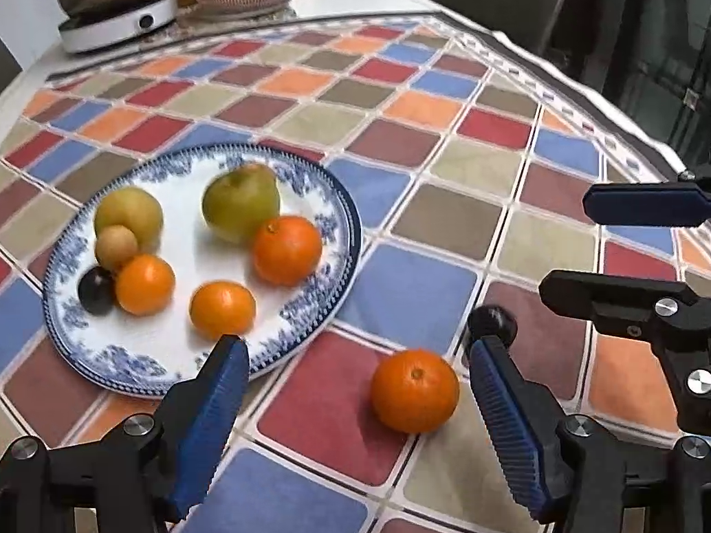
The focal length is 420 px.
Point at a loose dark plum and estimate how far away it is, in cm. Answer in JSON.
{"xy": [493, 322], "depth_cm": 20.5}
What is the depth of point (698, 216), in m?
0.12
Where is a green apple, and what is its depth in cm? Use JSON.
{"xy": [241, 203], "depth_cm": 23.9}
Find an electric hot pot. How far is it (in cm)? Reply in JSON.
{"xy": [117, 5], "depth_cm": 57.9}
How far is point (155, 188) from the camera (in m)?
0.30
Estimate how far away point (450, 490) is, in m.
0.16
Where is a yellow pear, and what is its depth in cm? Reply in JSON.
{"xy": [128, 215], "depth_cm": 23.2}
